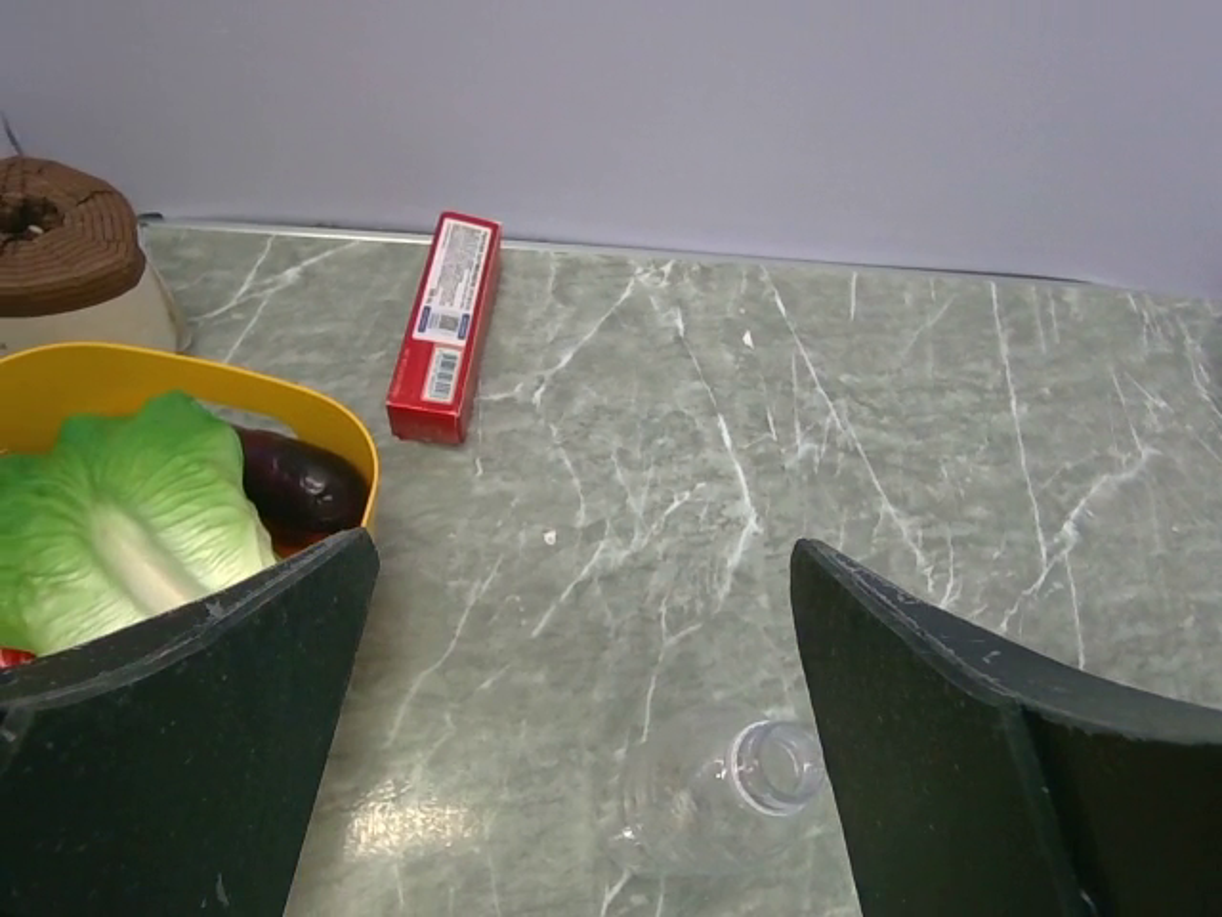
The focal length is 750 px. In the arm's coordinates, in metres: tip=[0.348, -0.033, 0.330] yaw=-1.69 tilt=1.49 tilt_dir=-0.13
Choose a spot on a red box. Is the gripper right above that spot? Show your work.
Red box: at (434, 381)
Where the gripper would land: (491, 819)
Gap right in the picture ~ -0.067 m
Gap up in the picture ~ 0.259 m
Picture right, in the arm's axes = (cos(yaw), sin(yaw)) = (cos(-1.69), sin(-1.69)) = (-0.119, -0.993)
Picture up, in the arm's axes = (-sin(yaw), cos(yaw)) = (0.993, -0.119)
Move = gap right * picture right + gap up * picture up = -0.067 * (-0.119, -0.993) + 0.259 * (0.993, -0.119) = (0.265, 0.036) m
Target = tip + move = (0.348, -0.033) + (0.265, 0.036) = (0.613, 0.003) m
Distance to move = sqrt(0.265**2 + 0.036**2) = 0.267 m
Lined up (within 0.02 m)? 0.267 >= 0.02, so no
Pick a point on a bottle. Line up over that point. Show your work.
Bottle: at (745, 768)
Where the gripper would land: (491, 819)
Gap right in the picture ~ 0.074 m
Gap up in the picture ~ -0.012 m, after correcting for the viewing angle (in raw pixels, the point is above the landing spot)
Picture right, in the arm's axes = (cos(yaw), sin(yaw)) = (cos(-1.69), sin(-1.69)) = (-0.119, -0.993)
Picture up, in the arm's axes = (-sin(yaw), cos(yaw)) = (0.993, -0.119)
Move = gap right * picture right + gap up * picture up = 0.074 * (-0.119, -0.993) + (-0.012) * (0.993, -0.119) = (-0.021, -0.072) m
Target = tip + move = (0.348, -0.033) + (-0.021, -0.072) = (0.327, -0.105) m
Distance to move = sqrt((-0.021)**2 + (-0.072)**2) = 0.075 m
Lined up already (within 0.02 m)? 0.075 >= 0.02, so no
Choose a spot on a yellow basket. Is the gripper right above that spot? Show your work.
Yellow basket: at (52, 383)
Where the gripper would land: (491, 819)
Gap right in the picture ~ -0.248 m
Gap up in the picture ~ 0.175 m
Picture right, in the arm's axes = (cos(yaw), sin(yaw)) = (cos(-1.69), sin(-1.69)) = (-0.119, -0.993)
Picture up, in the arm's axes = (-sin(yaw), cos(yaw)) = (0.993, -0.119)
Move = gap right * picture right + gap up * picture up = -0.248 * (-0.119, -0.993) + 0.175 * (0.993, -0.119) = (0.203, 0.225) m
Target = tip + move = (0.348, -0.033) + (0.203, 0.225) = (0.551, 0.192) m
Distance to move = sqrt(0.203**2 + 0.225**2) = 0.303 m
Lined up (within 0.02 m)? 0.303 >= 0.02, so no
